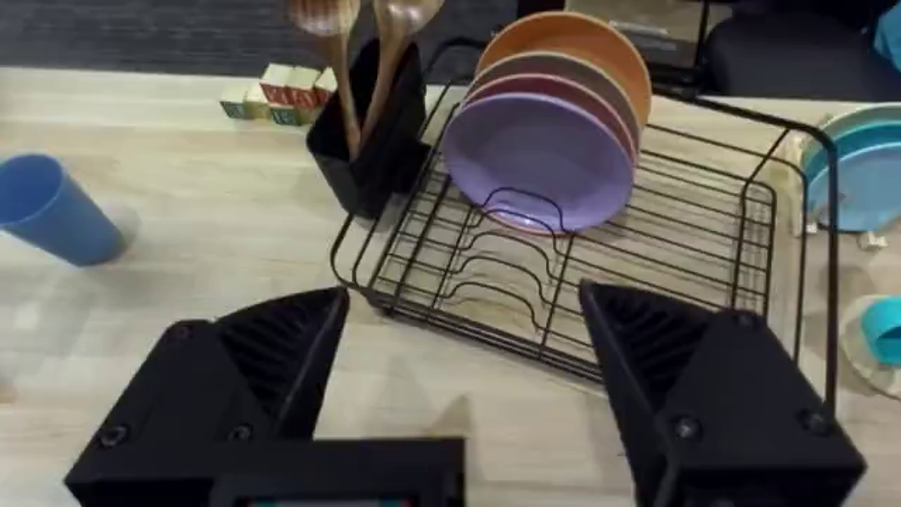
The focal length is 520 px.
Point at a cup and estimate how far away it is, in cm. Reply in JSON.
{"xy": [54, 210], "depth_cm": 45.0}
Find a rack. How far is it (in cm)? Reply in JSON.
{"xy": [593, 268], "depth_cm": 52.8}
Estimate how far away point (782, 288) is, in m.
0.516
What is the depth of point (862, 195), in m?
0.503
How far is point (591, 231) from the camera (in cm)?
54.7
